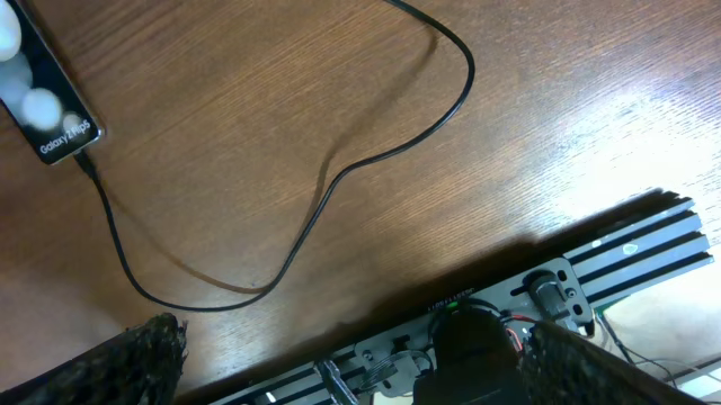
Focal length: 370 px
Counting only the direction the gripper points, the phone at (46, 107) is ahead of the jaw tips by 25.8 centimetres.
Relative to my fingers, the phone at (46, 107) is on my left.
